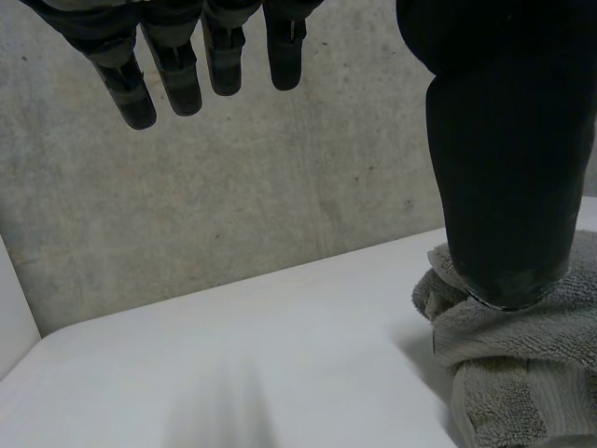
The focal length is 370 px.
Q1. Depth reading at the towel at <522, 374>? (Unit: millimetres)
A1. Approx. 241mm

Q2. Where along the depth axis is the spot at <281, 400>, counting from the camera? (Unit: millimetres)
A2. Approx. 374mm

Q3. The towel at <522, 374> from the spot at <247, 284>, distance? (Unit: millimetres)
A3. Approx. 549mm

